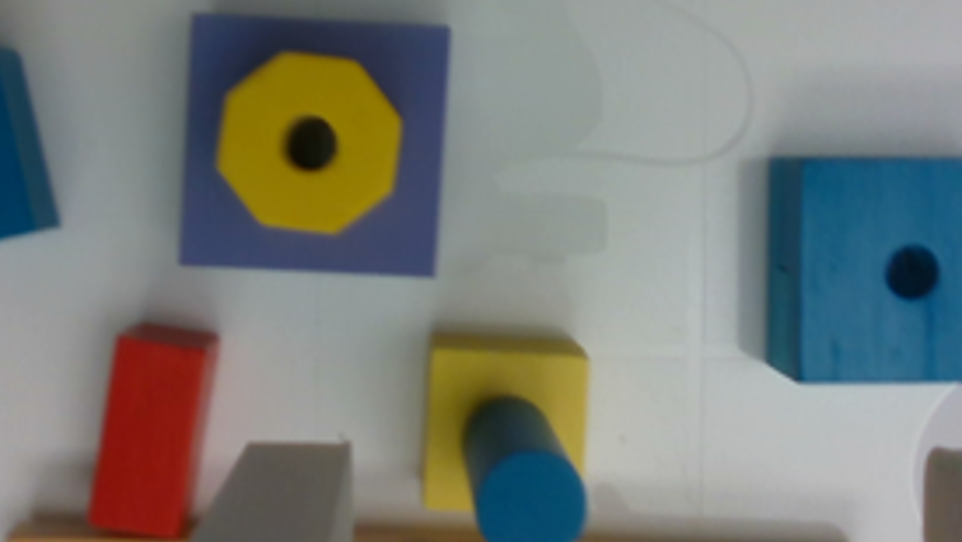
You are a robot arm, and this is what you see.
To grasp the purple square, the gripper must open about 0.079 m.
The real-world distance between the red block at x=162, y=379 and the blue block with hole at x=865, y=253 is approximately 0.221 m.
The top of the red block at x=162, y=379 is 0.027 m above the table.
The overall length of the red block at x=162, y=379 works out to 0.063 m.
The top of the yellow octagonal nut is 0.059 m above the table.
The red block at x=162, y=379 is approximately 0.028 m in width.
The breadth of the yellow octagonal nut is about 0.049 m.
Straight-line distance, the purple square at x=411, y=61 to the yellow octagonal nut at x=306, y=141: 0.041 m.
